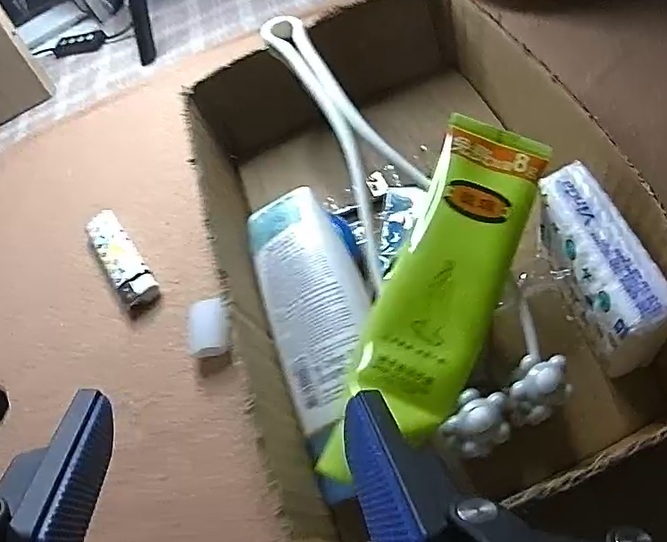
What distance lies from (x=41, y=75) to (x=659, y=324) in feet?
1.728

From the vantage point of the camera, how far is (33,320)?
32.4 cm

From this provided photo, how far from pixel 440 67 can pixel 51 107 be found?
1.175 ft

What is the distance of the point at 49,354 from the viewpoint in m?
0.307

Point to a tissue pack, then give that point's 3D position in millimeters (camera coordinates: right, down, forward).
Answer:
(607, 266), at (100, -1, 182)

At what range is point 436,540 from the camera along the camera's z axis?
2.97 inches

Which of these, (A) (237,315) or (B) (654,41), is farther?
(B) (654,41)

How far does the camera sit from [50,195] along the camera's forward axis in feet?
1.256

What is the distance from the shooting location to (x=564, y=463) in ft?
0.673

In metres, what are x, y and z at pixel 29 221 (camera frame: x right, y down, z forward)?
(-0.231, -0.037, 0.375)

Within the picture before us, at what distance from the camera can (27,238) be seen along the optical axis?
1.203 feet

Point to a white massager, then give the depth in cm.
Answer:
(348, 123), 24.2 cm

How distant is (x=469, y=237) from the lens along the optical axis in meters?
0.203

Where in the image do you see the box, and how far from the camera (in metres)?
[654,215], 0.189 metres

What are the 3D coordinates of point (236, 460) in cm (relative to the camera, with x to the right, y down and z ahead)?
(-4.4, 9.0, 24.8)

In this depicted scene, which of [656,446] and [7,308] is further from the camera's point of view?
[7,308]

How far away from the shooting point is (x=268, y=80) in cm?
30.4

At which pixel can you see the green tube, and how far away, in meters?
(454, 285), 0.198 meters

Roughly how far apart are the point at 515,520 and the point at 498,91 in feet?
0.828

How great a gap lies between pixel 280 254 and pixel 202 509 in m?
0.126

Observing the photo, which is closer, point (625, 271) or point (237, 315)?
point (625, 271)

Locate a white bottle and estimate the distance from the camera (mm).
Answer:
(307, 302), 230 mm
